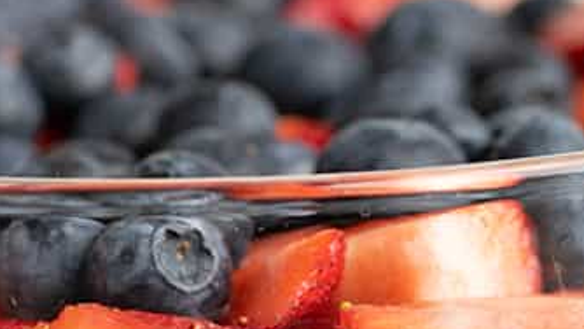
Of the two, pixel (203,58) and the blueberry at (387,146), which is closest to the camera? The blueberry at (387,146) is closer.
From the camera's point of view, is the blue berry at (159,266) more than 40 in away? nope
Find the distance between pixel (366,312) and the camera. I'd estimate 16.9 in.
